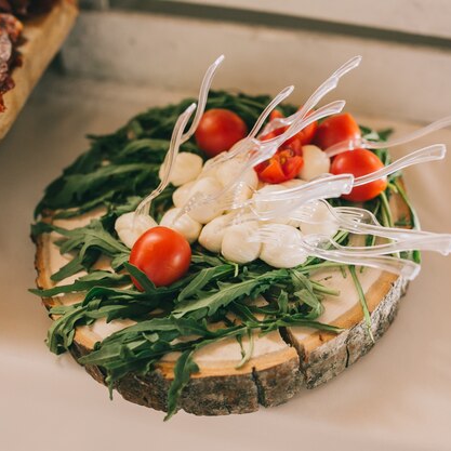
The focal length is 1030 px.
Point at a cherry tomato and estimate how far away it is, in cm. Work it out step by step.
Location: (160, 256)
Opposite edges: (131, 278), (187, 242)
Apparent size = sqrt((187 - 131)**2 + (278 - 242)**2) = 67 px
Physical size ~ 4.2 cm
Distance from the camera = focal length * physical size / apparent size = 1030 * 4.2 / 67 = 64.6 cm
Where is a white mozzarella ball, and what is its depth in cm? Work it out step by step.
Location: (210, 207)
Opposite edges: (204, 223), (208, 177)
Apparent size = sqrt((208 - 204)**2 + (223 - 177)**2) = 46 px
Physical size ~ 3.0 cm
Distance from the camera = focal length * physical size / apparent size = 1030 * 3.0 / 46 = 67.2 cm
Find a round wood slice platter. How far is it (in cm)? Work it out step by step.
Location: (268, 352)
Opposite edges: (74, 348), (388, 326)
Apparent size = sqrt((388 - 74)**2 + (348 - 326)**2) = 315 px
Physical size ~ 19.2 cm
Distance from the camera = focal length * physical size / apparent size = 1030 * 19.2 / 315 = 62.8 cm
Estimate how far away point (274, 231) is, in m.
0.641
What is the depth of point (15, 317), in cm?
69.1
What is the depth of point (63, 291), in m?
0.648
